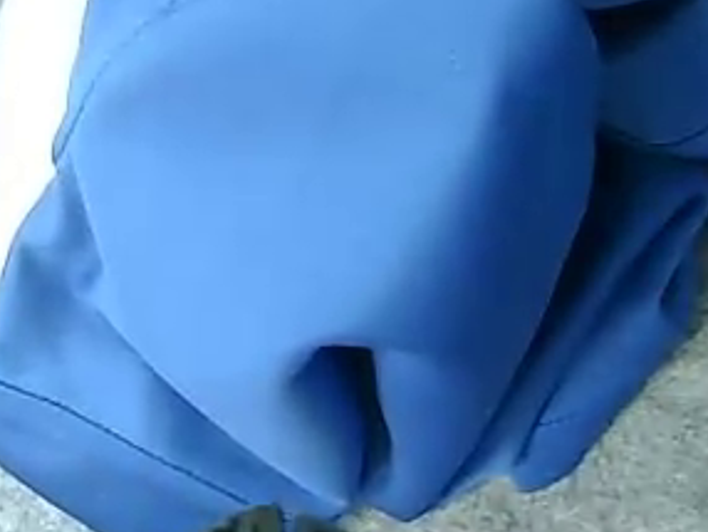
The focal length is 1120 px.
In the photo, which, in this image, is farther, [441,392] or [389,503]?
[389,503]

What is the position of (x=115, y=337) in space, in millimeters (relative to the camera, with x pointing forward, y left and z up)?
(235, 51, -15)

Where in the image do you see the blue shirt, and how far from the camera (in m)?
(352, 174), 0.168 m

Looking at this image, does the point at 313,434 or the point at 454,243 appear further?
the point at 313,434

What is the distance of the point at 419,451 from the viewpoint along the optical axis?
215 millimetres

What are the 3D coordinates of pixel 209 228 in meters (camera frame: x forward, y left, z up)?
(0.188, 0.024, 0.006)

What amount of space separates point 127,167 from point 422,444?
2.96 inches

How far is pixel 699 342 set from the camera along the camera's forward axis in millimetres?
242

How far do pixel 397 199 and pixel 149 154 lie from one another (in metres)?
0.06

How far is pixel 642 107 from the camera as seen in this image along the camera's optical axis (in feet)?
0.65

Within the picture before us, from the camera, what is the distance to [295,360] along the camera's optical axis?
0.17m

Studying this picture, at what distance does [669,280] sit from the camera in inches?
8.89

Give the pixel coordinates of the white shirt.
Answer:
(23, 77)

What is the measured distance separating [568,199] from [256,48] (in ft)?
0.17

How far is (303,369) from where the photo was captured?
0.576 feet

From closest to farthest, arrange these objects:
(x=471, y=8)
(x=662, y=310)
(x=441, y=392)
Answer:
(x=471, y=8) < (x=441, y=392) < (x=662, y=310)

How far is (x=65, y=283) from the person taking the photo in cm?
23.7

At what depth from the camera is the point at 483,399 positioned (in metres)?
0.19
